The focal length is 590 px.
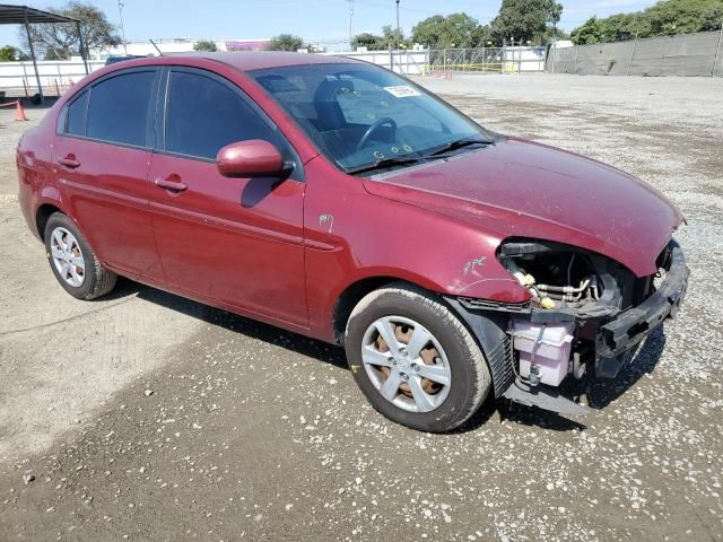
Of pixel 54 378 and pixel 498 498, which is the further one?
pixel 54 378

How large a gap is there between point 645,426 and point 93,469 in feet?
8.69

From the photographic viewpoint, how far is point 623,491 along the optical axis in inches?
97.1

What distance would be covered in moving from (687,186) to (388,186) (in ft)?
18.9

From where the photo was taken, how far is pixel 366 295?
2898 millimetres

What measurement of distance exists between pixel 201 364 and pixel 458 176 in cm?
193

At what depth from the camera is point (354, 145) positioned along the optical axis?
10.3 ft

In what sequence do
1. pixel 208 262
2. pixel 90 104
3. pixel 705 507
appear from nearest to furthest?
pixel 705 507 < pixel 208 262 < pixel 90 104

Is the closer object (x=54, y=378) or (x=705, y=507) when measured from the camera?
(x=705, y=507)

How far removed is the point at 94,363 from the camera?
3736mm

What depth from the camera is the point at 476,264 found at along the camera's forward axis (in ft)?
8.08

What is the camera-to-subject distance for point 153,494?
8.50 ft

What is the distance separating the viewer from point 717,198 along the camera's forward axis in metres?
6.58

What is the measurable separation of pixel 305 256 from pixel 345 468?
1.03 meters

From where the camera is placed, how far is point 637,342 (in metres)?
2.66

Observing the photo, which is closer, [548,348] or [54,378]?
[548,348]

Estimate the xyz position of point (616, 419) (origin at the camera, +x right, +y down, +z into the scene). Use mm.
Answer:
(1267, 739, 2930)

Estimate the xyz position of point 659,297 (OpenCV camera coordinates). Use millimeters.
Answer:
(1407, 125, 2783)

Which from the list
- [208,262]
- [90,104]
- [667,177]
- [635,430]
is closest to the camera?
[635,430]

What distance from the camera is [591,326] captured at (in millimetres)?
2490

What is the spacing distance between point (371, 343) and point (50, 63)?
5264cm

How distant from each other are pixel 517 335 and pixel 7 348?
339cm

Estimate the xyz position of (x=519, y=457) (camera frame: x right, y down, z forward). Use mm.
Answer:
(722, 857, 2699)
